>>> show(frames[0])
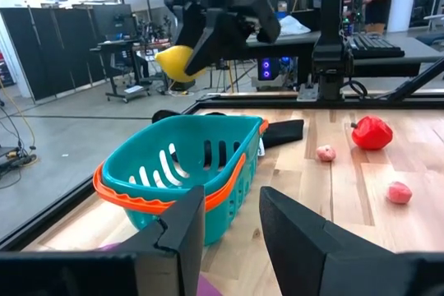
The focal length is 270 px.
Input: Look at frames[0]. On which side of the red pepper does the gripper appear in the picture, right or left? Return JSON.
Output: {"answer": "left"}
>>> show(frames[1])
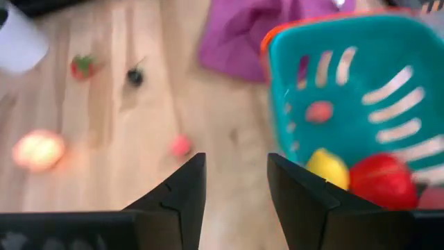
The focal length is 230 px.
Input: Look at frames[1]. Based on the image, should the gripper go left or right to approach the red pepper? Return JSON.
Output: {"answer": "right"}
